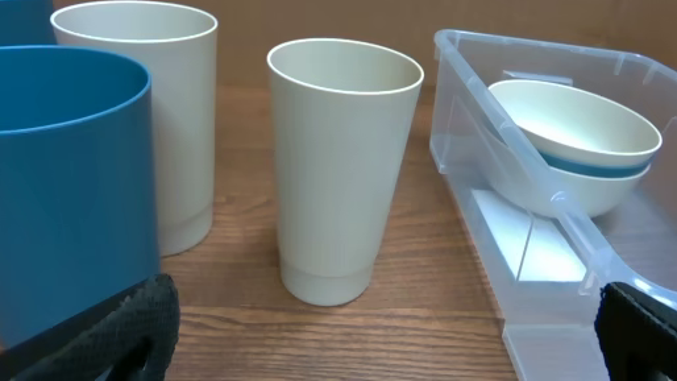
> How far sideways must you move the gripper to be aligned with the bowl at pixel (595, 128)?
right: 22.7 cm
> Along the line the hand is pointing, how far ahead of the fingertips does the bowl at pixel (595, 128) lie?
roughly 36.3 cm
